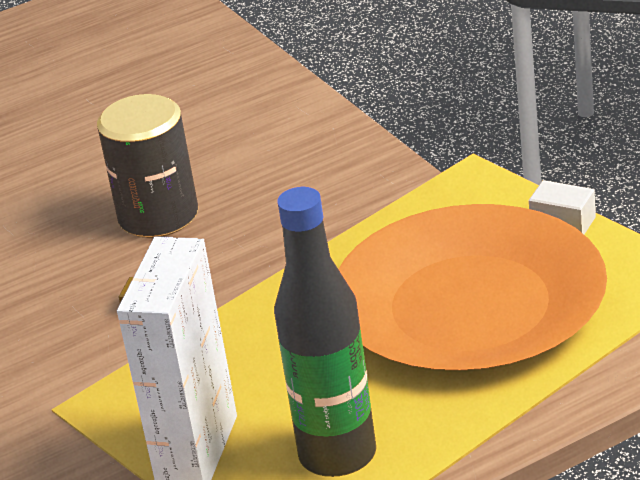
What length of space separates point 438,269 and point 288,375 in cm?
26.9

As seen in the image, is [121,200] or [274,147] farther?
[274,147]

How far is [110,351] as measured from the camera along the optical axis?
5.365 feet

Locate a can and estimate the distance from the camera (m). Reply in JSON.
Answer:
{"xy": [148, 165], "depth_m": 1.716}

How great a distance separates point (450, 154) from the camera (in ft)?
11.28

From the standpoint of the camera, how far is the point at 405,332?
1.60m

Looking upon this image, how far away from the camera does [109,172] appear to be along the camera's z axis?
5.711 ft

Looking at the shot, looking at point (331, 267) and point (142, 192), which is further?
point (142, 192)

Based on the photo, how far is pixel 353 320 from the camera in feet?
4.62

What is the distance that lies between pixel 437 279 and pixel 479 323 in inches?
2.84

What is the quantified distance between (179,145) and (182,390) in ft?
1.20

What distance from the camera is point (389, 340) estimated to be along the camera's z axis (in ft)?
5.18

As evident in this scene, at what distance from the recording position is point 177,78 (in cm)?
199.2

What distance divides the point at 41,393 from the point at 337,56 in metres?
2.23

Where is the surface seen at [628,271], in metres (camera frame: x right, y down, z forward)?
(0.256, 0.026, 1.635)

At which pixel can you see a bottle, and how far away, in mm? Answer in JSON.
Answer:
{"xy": [321, 346], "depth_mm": 1401}

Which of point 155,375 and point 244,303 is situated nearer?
point 155,375

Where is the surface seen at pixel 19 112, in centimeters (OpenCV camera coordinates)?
(-30.1, -12.8, 197.4)

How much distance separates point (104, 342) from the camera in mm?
1646
